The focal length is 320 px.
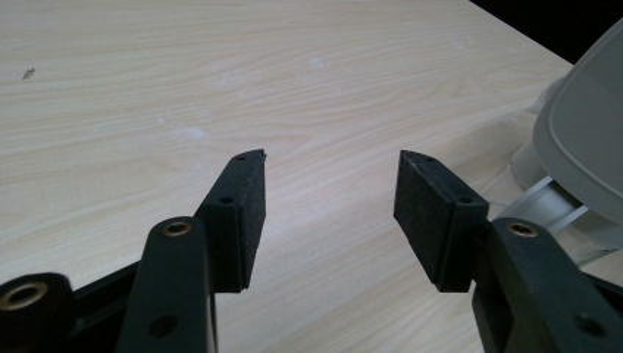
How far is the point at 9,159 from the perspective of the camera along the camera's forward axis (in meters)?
0.207

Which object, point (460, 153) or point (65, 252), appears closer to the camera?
point (65, 252)

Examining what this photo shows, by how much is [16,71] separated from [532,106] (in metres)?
0.514

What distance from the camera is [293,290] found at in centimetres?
19.1

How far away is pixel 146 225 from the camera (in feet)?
0.649

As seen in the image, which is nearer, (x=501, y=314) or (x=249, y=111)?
(x=501, y=314)

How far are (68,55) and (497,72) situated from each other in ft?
1.624

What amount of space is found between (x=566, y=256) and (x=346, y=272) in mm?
152

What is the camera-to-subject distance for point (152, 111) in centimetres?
26.0

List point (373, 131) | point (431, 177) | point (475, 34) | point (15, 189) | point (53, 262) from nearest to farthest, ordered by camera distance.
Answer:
point (431, 177) < point (53, 262) < point (15, 189) < point (373, 131) < point (475, 34)

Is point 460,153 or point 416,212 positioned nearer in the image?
point 416,212

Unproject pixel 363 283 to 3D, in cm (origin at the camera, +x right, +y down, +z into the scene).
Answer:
(3.3, 6.7, 20.2)

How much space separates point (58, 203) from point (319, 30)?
33.9 cm

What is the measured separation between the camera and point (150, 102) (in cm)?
26.7

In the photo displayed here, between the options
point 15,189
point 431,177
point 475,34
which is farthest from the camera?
point 475,34

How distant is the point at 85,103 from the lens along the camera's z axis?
9.87 inches

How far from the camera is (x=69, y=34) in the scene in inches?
11.87

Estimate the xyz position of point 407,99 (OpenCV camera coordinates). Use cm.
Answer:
(10.5, -8.4, 34.7)

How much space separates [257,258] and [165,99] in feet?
0.543

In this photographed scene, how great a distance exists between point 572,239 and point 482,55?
0.372 meters

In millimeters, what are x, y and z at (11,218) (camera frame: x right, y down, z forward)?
(-175, 24, 184)

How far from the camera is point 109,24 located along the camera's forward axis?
325mm

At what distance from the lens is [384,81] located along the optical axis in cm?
36.0
